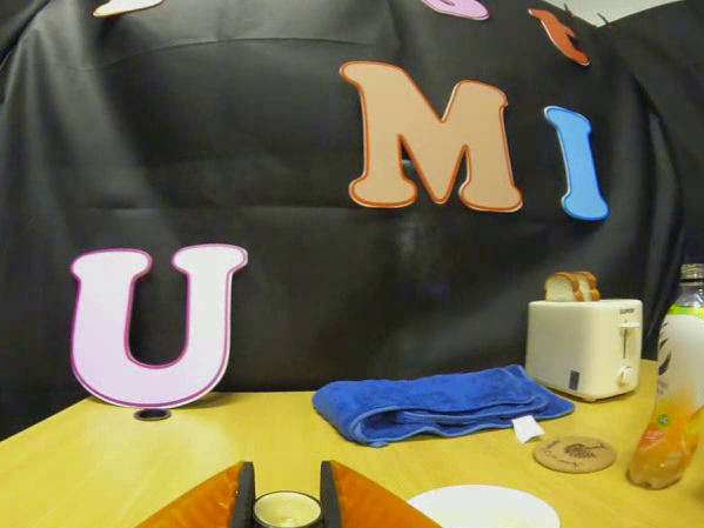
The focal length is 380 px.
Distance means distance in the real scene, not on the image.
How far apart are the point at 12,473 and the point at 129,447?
148 millimetres

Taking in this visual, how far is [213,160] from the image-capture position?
1.941ft

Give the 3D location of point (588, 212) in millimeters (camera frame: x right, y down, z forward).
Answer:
(542, -143, 732)

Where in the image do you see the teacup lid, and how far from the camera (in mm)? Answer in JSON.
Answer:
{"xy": [287, 513], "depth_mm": 108}

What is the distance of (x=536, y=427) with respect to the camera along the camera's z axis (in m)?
0.377

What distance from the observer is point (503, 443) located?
1.175 ft

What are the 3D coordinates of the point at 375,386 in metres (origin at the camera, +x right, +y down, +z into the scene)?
(0.039, 0.202, 0.526)

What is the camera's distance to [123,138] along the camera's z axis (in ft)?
1.832

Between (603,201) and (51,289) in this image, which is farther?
(603,201)

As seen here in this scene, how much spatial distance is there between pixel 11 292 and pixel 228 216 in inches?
17.73

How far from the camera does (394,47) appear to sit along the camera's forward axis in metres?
0.655

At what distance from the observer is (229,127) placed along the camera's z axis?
58.8cm

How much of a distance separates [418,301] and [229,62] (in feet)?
2.000

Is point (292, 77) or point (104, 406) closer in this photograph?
point (104, 406)

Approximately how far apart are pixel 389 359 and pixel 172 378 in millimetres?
375

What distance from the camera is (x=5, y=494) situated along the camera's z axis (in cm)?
14.7

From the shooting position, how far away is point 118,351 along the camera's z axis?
49.4 cm

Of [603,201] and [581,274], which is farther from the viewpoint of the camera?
[603,201]
